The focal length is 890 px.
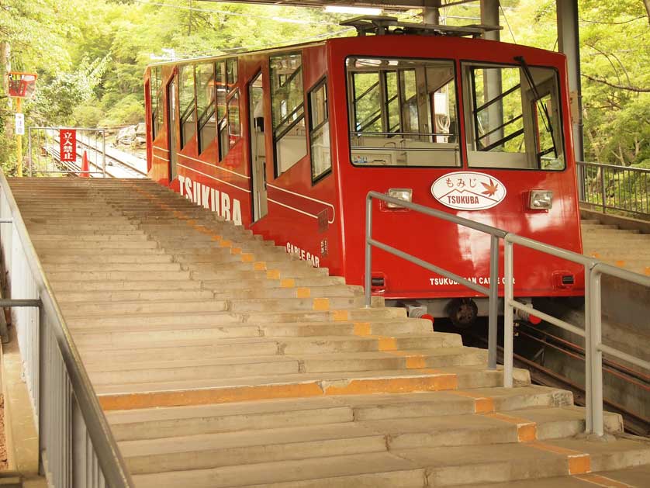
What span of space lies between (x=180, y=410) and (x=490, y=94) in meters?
5.78

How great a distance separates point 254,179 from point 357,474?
8222 millimetres

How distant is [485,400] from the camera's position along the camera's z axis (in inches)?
241

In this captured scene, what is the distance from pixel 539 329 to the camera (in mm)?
10398

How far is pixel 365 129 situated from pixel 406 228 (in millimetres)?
1150

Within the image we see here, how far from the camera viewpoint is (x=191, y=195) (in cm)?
1628

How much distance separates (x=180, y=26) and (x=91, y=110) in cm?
776

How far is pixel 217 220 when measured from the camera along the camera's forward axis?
13.6 metres

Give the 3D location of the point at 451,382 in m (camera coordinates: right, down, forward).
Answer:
(0.93, 1.02, 6.57)

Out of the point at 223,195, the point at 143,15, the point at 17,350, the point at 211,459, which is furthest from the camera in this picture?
the point at 143,15

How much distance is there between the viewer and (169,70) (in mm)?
17703

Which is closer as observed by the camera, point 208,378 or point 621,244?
point 208,378

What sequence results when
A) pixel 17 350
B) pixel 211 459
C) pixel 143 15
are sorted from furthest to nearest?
1. pixel 143 15
2. pixel 17 350
3. pixel 211 459

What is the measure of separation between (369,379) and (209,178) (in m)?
8.96

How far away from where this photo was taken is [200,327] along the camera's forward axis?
24.5 ft

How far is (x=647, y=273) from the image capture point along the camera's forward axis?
11.8m

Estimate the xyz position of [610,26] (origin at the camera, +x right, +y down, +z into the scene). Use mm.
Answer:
(7434, -5649, 23219)

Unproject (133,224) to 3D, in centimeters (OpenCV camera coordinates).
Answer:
(-260, -26, 1214)

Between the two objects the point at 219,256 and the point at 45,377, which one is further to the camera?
the point at 219,256

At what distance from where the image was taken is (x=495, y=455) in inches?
202

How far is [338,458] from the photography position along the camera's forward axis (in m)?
4.95

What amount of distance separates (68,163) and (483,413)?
89.7ft

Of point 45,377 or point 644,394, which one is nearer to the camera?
point 45,377
